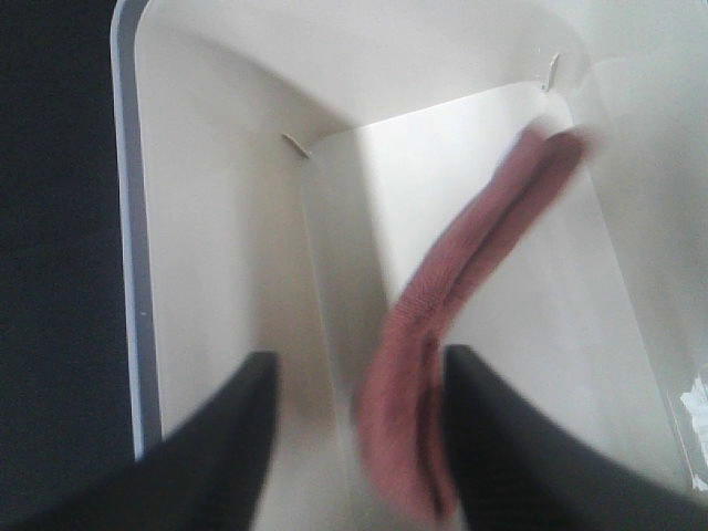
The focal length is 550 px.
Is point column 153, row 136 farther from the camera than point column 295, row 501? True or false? False.
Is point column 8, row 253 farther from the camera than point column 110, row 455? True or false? True.
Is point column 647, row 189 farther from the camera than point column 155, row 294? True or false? True.
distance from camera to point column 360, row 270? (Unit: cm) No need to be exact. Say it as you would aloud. Forty-three centimetres.
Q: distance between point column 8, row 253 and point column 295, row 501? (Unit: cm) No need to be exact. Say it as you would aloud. Thirty-five centimetres.
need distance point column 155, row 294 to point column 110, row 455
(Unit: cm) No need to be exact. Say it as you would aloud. Twenty-six centimetres.
